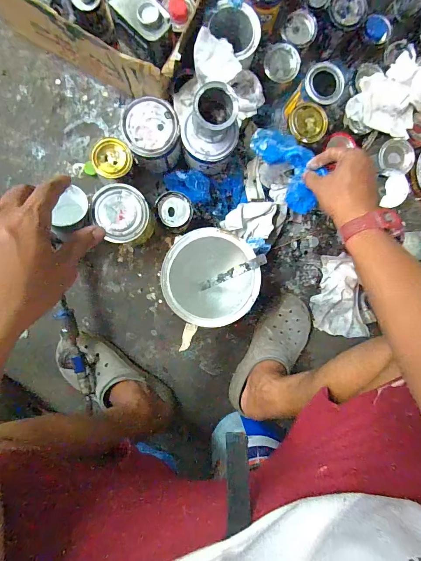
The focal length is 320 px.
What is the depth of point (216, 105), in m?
0.510
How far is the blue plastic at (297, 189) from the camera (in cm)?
55.0
